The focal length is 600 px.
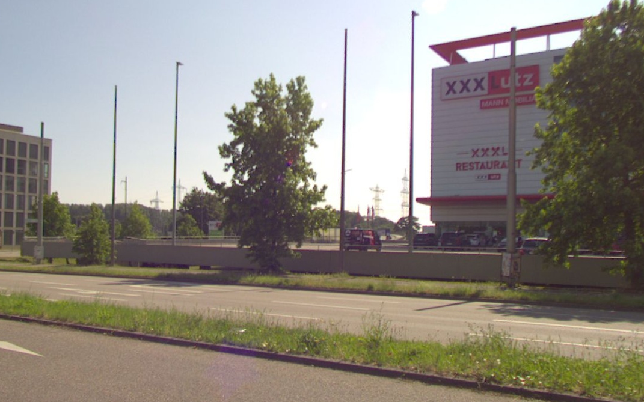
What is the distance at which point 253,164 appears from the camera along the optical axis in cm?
3028

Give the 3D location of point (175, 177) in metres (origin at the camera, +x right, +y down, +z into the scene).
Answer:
(-10.49, -1.63, 41.95)

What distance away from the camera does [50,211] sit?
220 ft

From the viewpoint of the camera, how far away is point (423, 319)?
43.3 ft

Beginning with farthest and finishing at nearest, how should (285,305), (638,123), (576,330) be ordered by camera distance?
1. (638,123)
2. (285,305)
3. (576,330)

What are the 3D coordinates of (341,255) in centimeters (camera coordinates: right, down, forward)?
(104, 303, 3460)

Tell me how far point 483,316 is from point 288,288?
33.4 feet

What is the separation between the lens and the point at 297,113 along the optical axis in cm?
3195

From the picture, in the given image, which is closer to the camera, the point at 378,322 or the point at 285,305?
the point at 378,322

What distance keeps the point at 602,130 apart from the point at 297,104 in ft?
48.3

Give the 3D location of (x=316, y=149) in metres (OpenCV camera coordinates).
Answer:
(-0.38, -2.66, 32.28)

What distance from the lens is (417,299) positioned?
19945 mm

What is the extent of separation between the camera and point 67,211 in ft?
227

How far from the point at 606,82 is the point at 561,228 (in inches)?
205

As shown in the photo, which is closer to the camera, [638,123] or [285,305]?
[285,305]

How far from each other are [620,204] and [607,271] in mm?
3586

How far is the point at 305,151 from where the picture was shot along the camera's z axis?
106ft

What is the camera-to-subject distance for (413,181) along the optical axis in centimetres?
3344

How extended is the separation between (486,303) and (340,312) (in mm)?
6804

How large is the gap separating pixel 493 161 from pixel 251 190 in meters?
58.8

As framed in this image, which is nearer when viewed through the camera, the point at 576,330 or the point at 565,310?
the point at 576,330

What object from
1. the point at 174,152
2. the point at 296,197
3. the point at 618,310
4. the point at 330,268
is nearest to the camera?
the point at 618,310

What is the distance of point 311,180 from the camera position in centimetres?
3047
